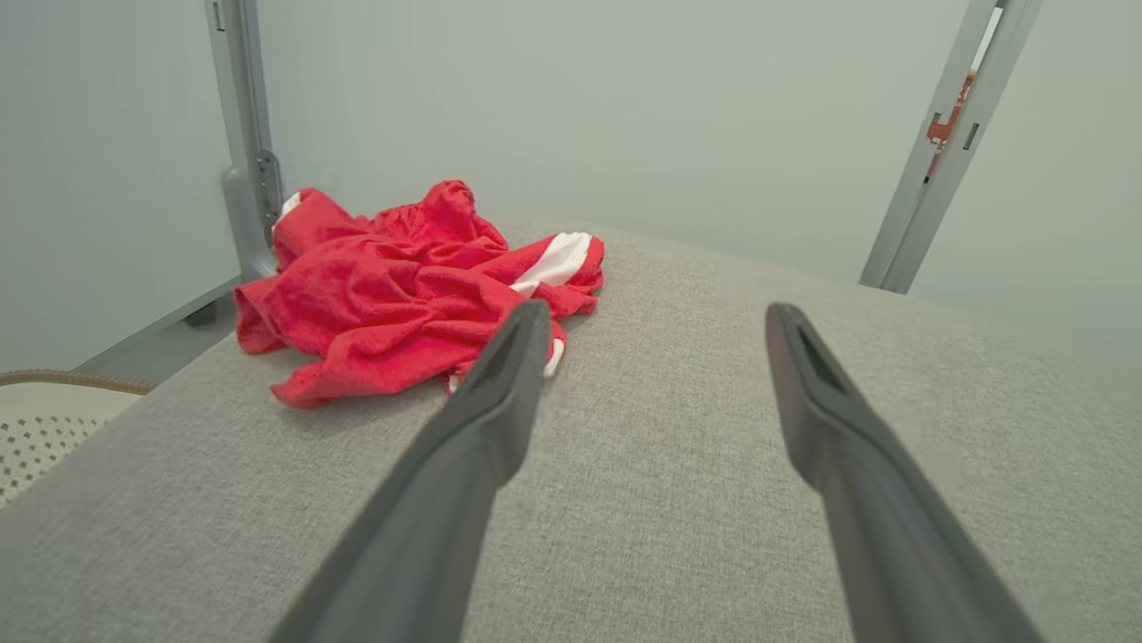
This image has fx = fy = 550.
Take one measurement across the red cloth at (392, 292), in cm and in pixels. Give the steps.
True span ≈ 21.6 cm
Edge pixels: (236, 302), (601, 281)
Apparent span = √((601 − 236)² + (302 − 281)²) = 366 px
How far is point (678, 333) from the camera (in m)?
0.364
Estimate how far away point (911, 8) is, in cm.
64.6
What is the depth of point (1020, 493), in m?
0.284
